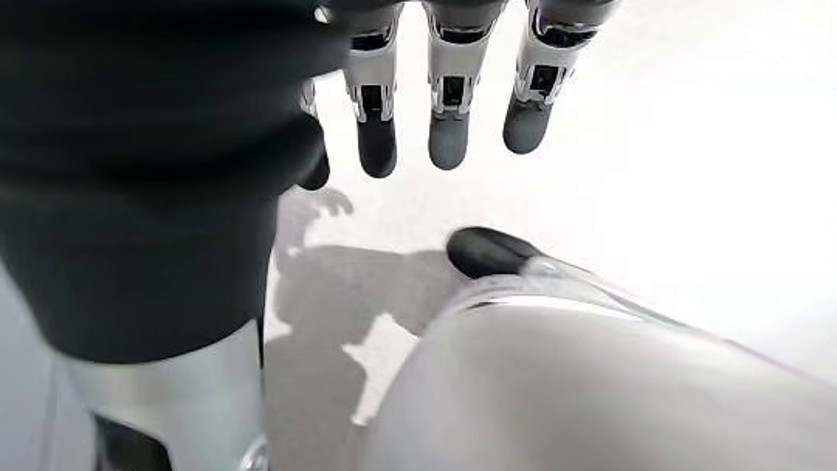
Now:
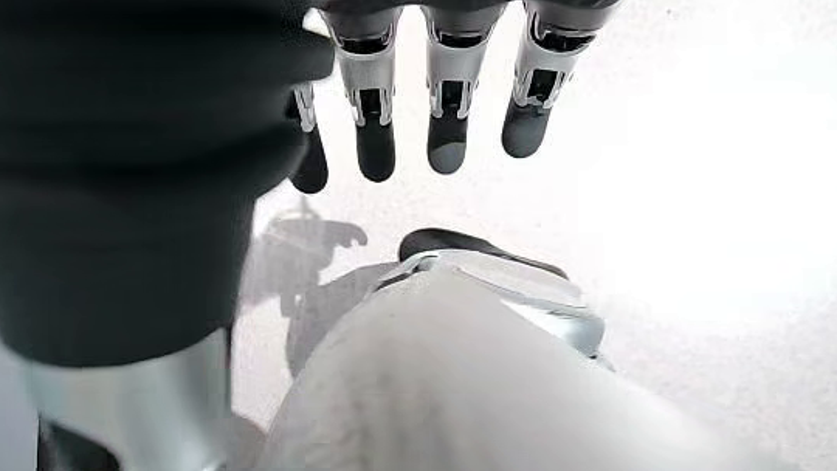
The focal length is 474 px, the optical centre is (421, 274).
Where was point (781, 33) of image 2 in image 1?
out of view
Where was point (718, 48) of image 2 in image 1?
[790, 82]
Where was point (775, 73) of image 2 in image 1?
out of view
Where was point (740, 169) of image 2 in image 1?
[794, 200]
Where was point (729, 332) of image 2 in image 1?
[762, 350]
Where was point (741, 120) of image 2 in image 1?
[803, 153]
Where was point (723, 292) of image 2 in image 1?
[761, 312]
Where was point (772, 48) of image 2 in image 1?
out of view
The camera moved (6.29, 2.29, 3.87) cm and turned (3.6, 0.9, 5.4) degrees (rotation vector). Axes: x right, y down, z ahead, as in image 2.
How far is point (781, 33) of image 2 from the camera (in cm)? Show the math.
In image 1: out of view, so can't triangulate
Depth by eye ≈ 47.8 cm
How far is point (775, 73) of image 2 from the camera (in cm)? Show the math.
In image 1: out of view, so can't triangulate
Depth by eye ≈ 48.4 cm
